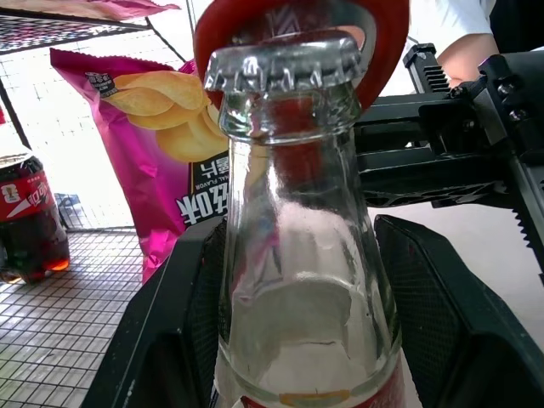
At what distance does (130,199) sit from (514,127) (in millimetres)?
229

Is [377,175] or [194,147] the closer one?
[377,175]

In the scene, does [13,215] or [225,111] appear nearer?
[225,111]

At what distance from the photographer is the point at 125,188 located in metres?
0.24

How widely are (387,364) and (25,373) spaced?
0.826 feet

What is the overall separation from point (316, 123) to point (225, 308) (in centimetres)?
4.7

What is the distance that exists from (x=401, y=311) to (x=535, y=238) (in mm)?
48

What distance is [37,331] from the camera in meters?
0.26

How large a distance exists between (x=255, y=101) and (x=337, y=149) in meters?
0.02

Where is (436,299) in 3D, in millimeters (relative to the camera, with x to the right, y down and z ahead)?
(32, 18, 65)

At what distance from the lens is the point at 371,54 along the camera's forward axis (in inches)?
2.73

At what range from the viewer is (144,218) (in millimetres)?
249

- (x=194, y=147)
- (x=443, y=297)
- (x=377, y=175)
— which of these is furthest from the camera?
(x=194, y=147)

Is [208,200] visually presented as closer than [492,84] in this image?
No

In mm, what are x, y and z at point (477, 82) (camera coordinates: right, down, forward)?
(70, -42, 112)

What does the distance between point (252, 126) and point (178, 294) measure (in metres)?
0.04

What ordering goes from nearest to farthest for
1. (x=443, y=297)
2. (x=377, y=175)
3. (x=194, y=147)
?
1. (x=443, y=297)
2. (x=377, y=175)
3. (x=194, y=147)

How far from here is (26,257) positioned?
11.90 inches

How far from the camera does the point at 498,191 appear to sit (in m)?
0.11

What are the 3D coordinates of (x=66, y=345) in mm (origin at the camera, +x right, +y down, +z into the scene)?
(-148, 102, 240)

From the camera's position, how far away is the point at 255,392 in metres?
0.07

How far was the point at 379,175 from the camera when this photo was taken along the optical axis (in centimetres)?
9.9

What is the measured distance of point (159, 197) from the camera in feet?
0.78
